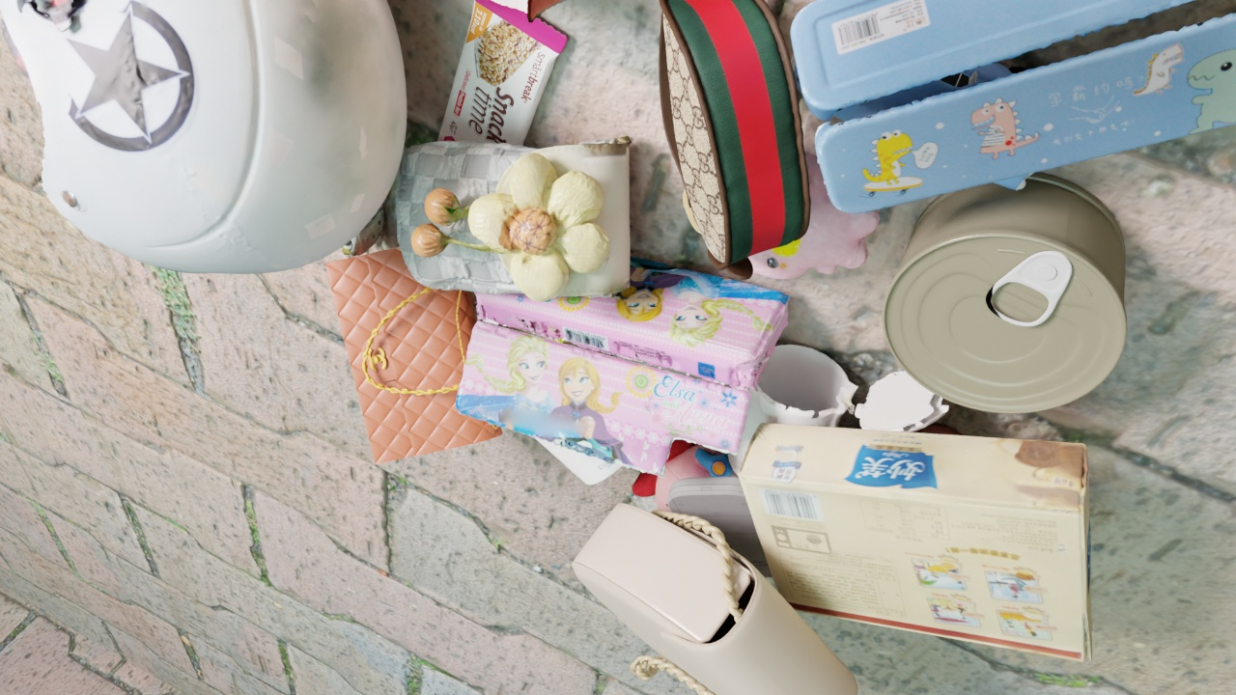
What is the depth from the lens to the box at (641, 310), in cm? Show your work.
Edge pixels: (542, 443), (785, 320)
Real span across the view ≈ 19.7 cm
Apparent span = √((785 - 542)² + (443 - 320)²) = 272 px
Focal length ≈ 890 px
Depth = focal length × real span / apparent span = 890 × 19.7 / 272 = 64.5 cm
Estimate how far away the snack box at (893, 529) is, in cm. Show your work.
Edge pixels: (755, 529), (1089, 549)
Real span across the view ≈ 22.4 cm
Apparent span = √((1089 - 755)² + (549 - 529)²) = 335 px
Depth = focal length × real span / apparent span = 890 × 22.4 / 335 = 59.5 cm
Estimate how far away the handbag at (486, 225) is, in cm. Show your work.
Edge pixels: (395, 219), (629, 219)
Real span across the view ≈ 16.1 cm
Apparent span = 629 - 395 = 234 px
Depth = focal length × real span / apparent span = 890 × 16.1 / 234 = 61.2 cm
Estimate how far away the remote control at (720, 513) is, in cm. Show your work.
Edge pixels: (667, 503), (768, 571)
Real span across the view ≈ 9.8 cm
Apparent span = √((768 - 667)² + (571 - 503)²) = 122 px
Depth = focal length × real span / apparent span = 890 × 9.8 / 122 = 71.5 cm
